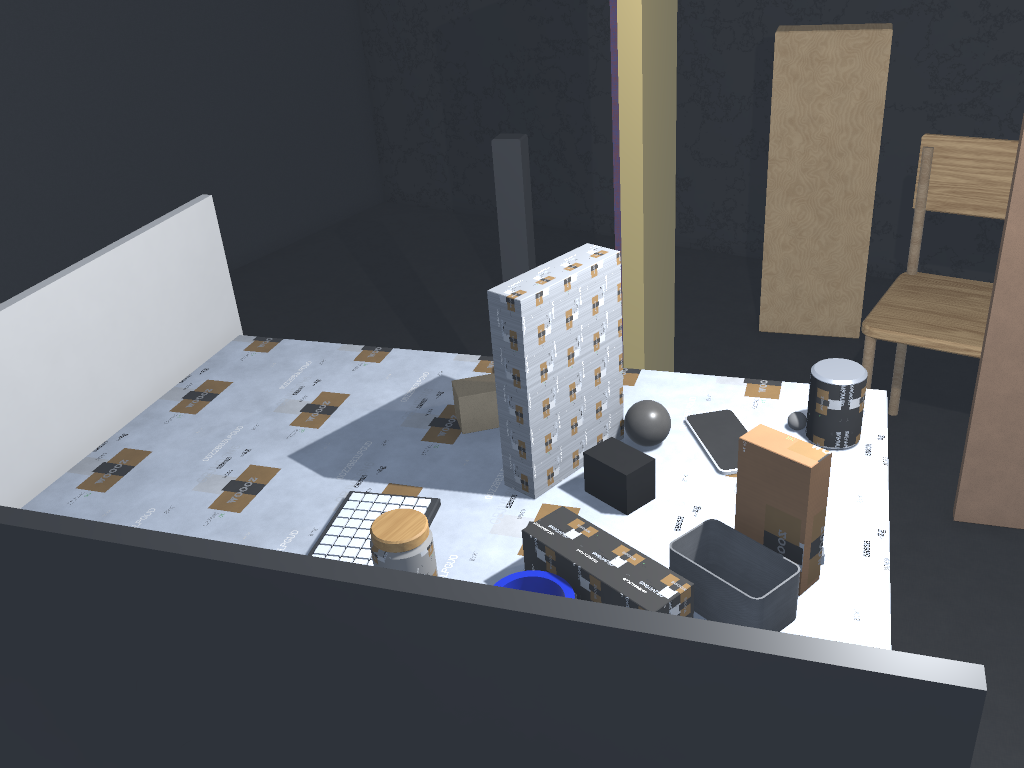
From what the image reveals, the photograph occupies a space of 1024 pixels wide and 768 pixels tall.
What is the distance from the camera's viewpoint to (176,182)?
410.1 centimetres

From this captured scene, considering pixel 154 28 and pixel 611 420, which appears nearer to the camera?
pixel 611 420

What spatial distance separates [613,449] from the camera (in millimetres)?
1278

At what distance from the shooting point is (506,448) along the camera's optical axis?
129.6 centimetres

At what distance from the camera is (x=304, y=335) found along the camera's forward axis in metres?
3.77

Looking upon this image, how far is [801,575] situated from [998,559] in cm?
153.9

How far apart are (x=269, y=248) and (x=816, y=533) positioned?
3.92m

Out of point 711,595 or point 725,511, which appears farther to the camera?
point 725,511

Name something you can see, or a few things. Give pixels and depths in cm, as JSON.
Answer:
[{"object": "box", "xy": [784, 497], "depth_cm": 105.7}]

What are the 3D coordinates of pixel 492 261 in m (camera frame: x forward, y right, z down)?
(4.322, -0.087, -0.546)

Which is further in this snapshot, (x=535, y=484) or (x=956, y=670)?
(x=535, y=484)

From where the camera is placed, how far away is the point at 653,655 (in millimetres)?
604

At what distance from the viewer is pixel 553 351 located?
4.052 ft

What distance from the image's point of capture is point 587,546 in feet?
3.57

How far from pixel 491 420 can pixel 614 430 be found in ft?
0.62

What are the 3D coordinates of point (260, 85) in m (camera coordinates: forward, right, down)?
(4.359, -1.129, -1.341)

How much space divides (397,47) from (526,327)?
153.90 inches

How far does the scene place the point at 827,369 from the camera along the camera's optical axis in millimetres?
1329
